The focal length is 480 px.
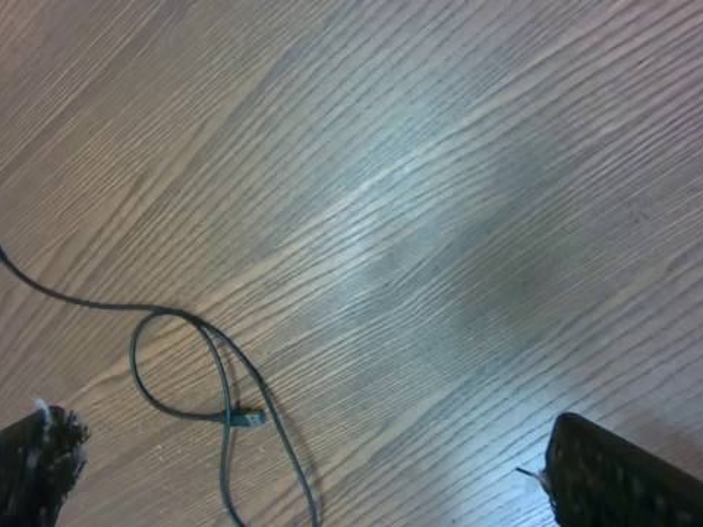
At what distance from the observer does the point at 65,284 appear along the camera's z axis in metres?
0.42

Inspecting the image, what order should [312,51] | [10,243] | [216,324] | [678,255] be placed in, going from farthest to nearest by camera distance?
[10,243]
[216,324]
[312,51]
[678,255]

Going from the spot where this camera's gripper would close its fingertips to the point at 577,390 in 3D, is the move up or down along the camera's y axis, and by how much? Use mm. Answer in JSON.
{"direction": "down", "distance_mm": 56}

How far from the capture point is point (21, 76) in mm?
410

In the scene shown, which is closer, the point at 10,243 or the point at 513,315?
the point at 513,315

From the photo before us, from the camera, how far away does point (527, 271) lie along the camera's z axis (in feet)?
1.15

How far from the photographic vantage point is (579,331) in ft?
1.14

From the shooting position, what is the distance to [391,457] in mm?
379

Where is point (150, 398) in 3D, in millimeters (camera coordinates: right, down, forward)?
(-179, 120, 411)

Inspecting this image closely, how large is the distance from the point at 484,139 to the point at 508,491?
0.26 meters

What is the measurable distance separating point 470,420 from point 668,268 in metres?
0.17

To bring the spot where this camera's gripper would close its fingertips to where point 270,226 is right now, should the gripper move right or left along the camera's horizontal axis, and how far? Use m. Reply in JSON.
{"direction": "left", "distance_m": 0.059}

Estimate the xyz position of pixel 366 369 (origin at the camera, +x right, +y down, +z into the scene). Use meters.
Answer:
(0.011, 0.084, 0.377)

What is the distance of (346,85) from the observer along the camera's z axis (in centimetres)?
36.0

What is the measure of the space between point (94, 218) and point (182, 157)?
10.2cm

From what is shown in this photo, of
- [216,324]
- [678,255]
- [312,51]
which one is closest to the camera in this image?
[678,255]

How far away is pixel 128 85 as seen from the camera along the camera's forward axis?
392 mm

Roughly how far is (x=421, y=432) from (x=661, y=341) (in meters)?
0.18

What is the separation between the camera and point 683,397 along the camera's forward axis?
340 mm

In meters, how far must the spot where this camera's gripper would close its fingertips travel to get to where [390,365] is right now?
0.28

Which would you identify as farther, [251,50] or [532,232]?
[251,50]

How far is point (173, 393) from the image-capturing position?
1.340ft

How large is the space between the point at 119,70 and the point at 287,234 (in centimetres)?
20.6

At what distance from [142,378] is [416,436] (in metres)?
0.24

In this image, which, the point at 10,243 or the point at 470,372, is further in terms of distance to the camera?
the point at 10,243

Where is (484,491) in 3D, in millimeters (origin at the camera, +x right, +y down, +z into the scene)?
(100, 174, 369)

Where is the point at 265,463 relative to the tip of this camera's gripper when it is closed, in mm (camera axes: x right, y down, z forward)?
(-66, 135, 304)
